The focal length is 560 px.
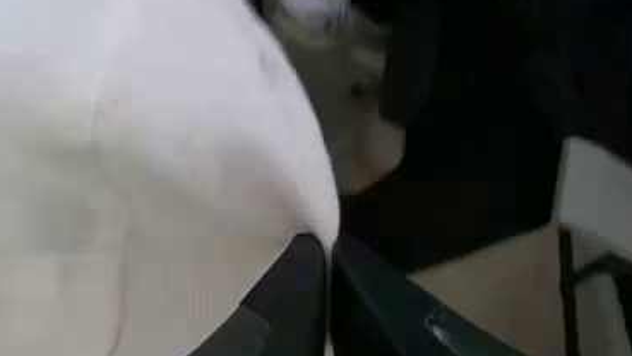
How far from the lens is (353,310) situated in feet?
0.272

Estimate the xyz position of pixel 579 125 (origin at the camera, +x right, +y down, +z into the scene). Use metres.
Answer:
(0.313, -0.063, 0.686)

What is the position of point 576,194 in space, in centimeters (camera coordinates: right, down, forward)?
(28.8, 1.8, 64.1)

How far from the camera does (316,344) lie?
68mm

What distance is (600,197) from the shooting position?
2.178ft

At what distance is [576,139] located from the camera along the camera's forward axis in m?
0.665

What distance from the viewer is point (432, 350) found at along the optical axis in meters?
0.064

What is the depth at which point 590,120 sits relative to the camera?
68.5cm

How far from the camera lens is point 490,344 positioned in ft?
0.217

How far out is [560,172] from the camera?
0.642m

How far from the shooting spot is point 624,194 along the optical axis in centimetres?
68.9
